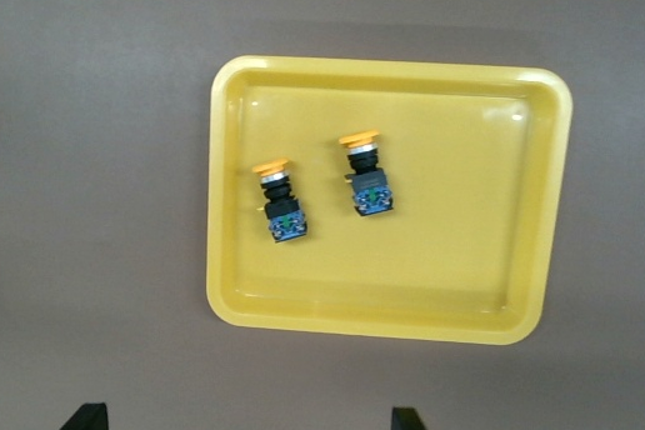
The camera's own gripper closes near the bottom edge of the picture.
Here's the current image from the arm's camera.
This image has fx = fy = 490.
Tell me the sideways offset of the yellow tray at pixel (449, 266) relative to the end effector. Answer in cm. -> right 18.1
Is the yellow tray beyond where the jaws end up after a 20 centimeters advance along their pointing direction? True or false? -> true
